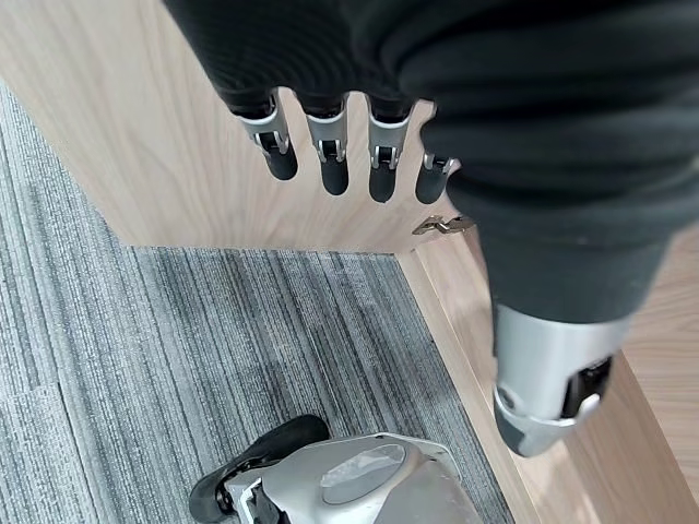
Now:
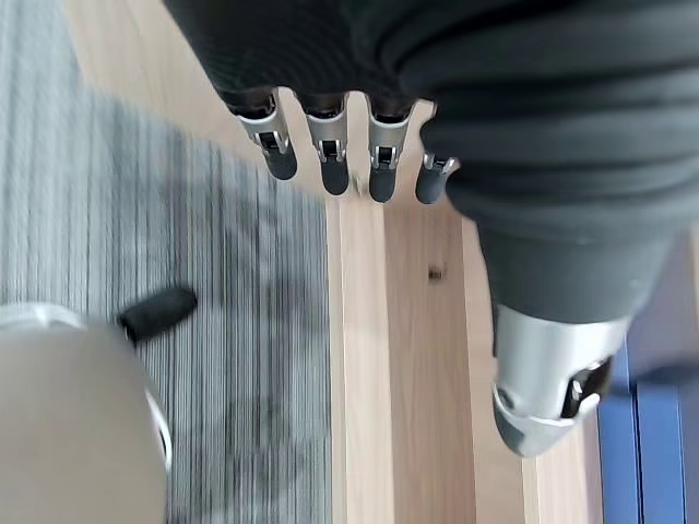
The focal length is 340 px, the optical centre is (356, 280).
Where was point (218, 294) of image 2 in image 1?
[330, 407]
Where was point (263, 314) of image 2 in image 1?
[383, 405]
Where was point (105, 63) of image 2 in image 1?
[140, 217]
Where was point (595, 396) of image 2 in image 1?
on the gripper
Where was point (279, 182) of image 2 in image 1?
[341, 253]
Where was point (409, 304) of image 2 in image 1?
hidden
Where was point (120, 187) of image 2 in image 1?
[193, 333]
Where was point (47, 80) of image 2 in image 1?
[84, 255]
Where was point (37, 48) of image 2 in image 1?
[62, 228]
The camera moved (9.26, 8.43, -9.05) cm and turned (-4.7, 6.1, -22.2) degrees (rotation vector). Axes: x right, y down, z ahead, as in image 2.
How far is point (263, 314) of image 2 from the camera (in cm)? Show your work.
Same point in image 1: (383, 405)
Lens distortion: small
Without the rotation = (383, 405) rotated by (4.7, -6.1, 22.2) degrees = (305, 369)
Disparity in y = 369 - 314 = 55 px
Pixels from centre = 369 - 280 = 89 px
Depth = (focal length * move down - pixels from centre * move ahead) / disparity = (340 * 8.43 - 89 * (-9.05)) / 55 = (2866.2 - (-805.45)) / 55 = 3671.65 / 55 = 66.8 cm
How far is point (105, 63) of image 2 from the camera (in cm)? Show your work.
Same point in image 1: (140, 217)
Lens distortion: small
Without the rotation = (140, 217) rotated by (4.7, -6.1, 22.2) degrees = (130, 89)
Disparity in y = 89 - 63 = 26 px
Pixels from centre = 89 - 280 = -191 px
Depth = (focal length * move down - pixels from centre * move ahead) / disparity = (340 * 8.43 - (-191) * (-9.05)) / 26 = (2866.2 - 1728.55) / 26 = 1137.65 / 26 = 43.8 cm
